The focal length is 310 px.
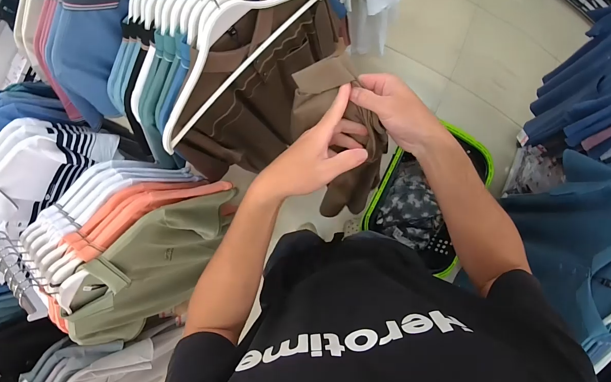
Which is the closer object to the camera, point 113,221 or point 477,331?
point 477,331

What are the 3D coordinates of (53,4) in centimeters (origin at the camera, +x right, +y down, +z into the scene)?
(-44.9, -35.4, 36.0)

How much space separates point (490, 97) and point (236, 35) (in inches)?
58.39

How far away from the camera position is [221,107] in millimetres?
577

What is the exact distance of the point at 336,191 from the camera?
55.4 centimetres

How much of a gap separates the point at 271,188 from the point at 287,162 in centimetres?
3.5

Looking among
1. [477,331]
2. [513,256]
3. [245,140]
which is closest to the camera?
[477,331]

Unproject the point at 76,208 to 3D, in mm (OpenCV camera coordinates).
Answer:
(-445, 35, 494)

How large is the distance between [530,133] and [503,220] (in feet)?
3.149

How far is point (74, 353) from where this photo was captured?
1.902 feet

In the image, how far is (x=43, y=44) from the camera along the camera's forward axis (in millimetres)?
399

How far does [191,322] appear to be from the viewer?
376mm

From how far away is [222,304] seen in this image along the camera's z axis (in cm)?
37.3

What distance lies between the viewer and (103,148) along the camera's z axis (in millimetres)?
596

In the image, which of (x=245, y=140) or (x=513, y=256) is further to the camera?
(x=245, y=140)

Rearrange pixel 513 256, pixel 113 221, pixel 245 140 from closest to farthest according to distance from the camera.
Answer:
1. pixel 513 256
2. pixel 113 221
3. pixel 245 140

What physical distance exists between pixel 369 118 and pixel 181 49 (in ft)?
1.017

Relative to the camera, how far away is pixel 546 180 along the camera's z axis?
3.967 ft

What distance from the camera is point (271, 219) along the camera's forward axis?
0.388 meters

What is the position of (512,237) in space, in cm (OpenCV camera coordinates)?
(27.7, 6.0, 34.7)

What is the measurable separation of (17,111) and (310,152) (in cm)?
68.3

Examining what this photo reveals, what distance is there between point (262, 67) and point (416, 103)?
1.182 ft
